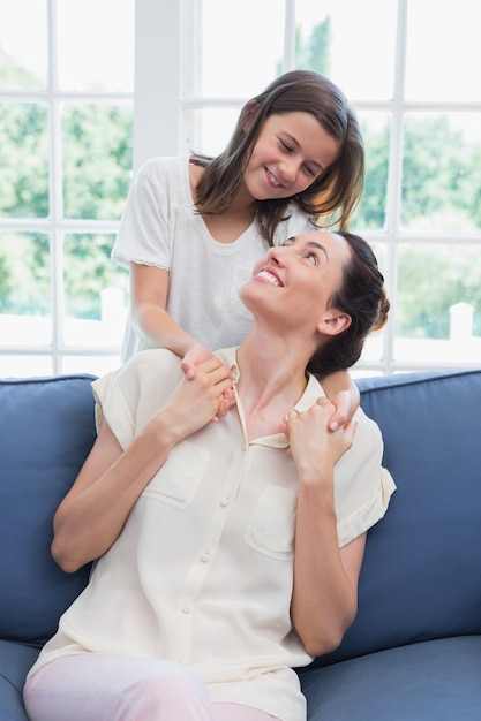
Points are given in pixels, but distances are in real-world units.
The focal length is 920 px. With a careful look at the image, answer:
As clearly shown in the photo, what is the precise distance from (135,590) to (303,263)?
0.66m

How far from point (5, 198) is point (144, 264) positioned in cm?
113

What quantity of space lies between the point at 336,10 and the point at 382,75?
232mm

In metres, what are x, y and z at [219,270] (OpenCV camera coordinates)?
(-0.05, -0.20, 2.07)

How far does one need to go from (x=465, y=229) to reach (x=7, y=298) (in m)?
1.49

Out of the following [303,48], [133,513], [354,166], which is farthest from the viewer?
[303,48]

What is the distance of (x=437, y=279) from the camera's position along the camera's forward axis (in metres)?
2.90

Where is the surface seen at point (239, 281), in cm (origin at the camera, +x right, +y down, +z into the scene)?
(0, -18, 207)

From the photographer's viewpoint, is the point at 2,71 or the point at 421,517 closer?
the point at 421,517

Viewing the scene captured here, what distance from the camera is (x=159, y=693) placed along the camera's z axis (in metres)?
1.32

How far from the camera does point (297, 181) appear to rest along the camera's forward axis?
1.92 meters

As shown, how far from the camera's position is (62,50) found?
2.82m

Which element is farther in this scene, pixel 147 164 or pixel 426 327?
pixel 426 327

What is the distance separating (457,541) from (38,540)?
31.9 inches

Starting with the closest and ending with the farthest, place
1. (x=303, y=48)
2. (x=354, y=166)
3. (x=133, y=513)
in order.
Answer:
(x=133, y=513), (x=354, y=166), (x=303, y=48)

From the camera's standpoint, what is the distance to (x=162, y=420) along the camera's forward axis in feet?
5.25

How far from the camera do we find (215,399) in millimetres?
1634

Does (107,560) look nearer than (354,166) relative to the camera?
Yes

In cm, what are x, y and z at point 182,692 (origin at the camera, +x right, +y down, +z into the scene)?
(-8, 48, 132)

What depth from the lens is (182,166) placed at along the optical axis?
209 cm

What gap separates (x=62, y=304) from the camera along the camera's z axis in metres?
2.94

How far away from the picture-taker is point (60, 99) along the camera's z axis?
2.80m

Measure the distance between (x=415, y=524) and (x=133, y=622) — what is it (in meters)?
0.59
